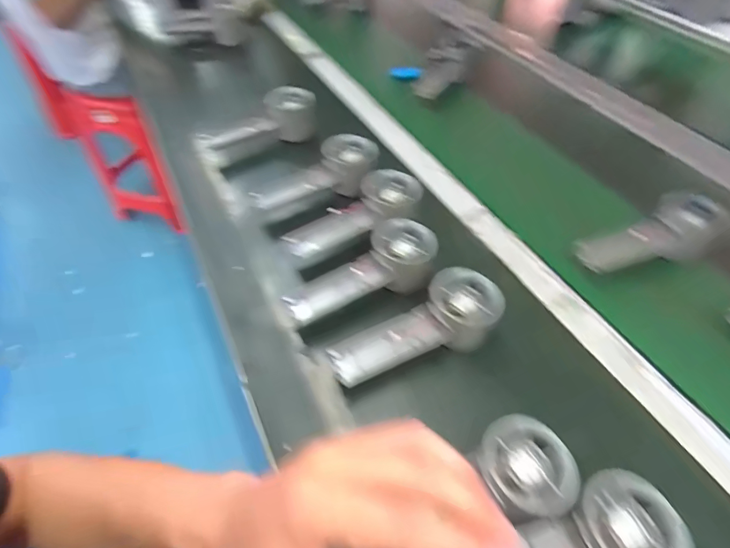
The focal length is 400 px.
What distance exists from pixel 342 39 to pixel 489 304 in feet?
2.77

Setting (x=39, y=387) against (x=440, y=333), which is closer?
(x=440, y=333)

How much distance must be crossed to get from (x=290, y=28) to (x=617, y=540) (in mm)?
917

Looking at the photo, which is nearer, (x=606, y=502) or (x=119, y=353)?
(x=606, y=502)

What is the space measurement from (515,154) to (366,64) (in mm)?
560

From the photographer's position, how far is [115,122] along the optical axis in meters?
1.15

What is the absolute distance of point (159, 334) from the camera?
53.29 inches

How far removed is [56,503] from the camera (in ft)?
0.90

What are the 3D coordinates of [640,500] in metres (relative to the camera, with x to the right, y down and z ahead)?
(0.183, 0.150, 0.268)

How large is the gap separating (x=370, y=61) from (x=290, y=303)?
35.57 inches

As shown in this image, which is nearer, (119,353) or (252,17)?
(252,17)

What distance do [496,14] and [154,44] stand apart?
97.4 centimetres

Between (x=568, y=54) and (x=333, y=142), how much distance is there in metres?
0.81

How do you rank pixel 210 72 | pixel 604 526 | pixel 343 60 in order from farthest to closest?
pixel 343 60 > pixel 210 72 > pixel 604 526

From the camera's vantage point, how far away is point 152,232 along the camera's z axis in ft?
4.28

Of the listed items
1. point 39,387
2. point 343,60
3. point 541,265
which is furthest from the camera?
point 39,387

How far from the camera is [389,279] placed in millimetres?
401

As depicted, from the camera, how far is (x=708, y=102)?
1.12 meters

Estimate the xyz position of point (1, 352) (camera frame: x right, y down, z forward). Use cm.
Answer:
(-106.1, 22.7, 117.5)

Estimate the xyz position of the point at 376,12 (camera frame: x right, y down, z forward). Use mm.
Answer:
(27, -609, 938)

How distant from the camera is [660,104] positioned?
45.26 inches

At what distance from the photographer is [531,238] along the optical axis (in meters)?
0.78

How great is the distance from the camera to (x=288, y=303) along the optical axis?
1.293 ft
